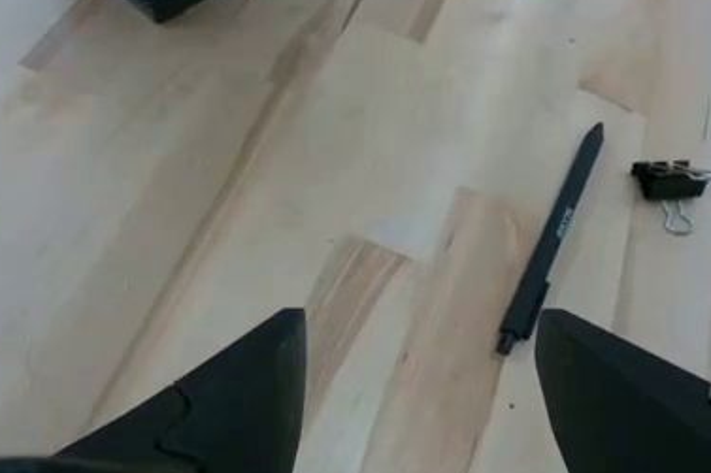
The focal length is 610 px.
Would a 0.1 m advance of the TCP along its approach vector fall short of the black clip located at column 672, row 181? yes
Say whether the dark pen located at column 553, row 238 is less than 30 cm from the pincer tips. yes
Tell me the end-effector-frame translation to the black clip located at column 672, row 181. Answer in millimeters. right: 145; down: 29; forward: 207
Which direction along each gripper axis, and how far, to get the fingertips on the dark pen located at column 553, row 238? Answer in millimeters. right: 77; down: 48; forward: 175
